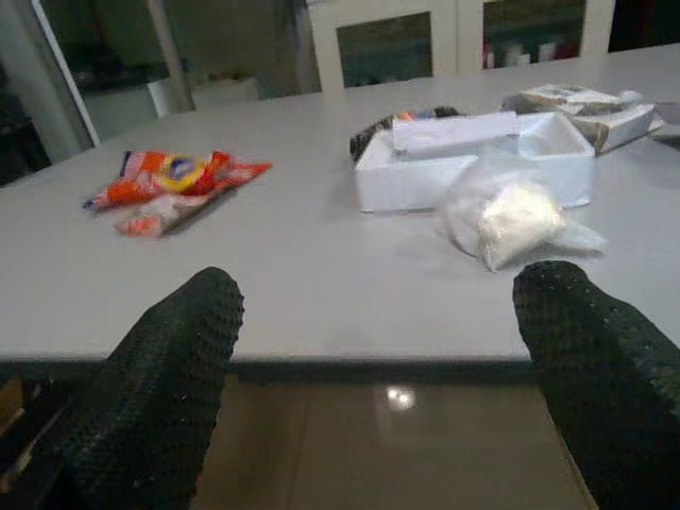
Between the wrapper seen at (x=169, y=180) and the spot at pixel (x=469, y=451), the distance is 72 centimeters.
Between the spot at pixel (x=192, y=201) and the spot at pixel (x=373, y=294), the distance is 23 centimeters.
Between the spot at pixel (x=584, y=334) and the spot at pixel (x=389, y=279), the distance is 16 centimeters.
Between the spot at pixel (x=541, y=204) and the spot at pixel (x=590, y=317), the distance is 16 centimeters.
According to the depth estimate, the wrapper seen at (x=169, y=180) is 40 centimeters from the camera.
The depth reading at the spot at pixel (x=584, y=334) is 7 centimeters.
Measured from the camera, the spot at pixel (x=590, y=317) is 7 centimeters away.
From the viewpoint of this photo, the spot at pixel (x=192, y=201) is 39 centimeters away.
